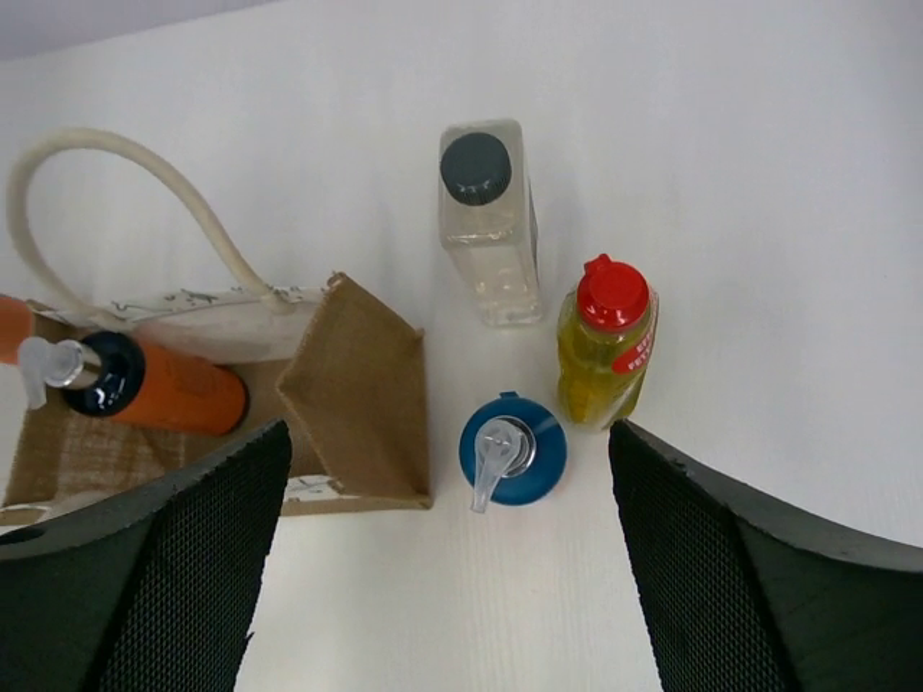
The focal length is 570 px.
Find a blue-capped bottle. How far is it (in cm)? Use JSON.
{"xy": [514, 443], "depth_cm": 24.8}
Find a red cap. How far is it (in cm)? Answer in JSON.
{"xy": [613, 294], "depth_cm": 23.1}
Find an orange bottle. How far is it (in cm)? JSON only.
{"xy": [120, 378], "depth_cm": 34.8}
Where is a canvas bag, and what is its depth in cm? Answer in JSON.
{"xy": [348, 388], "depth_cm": 35.7}
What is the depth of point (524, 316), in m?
0.424
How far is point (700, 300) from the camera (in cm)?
42.4
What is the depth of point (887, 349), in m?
0.389
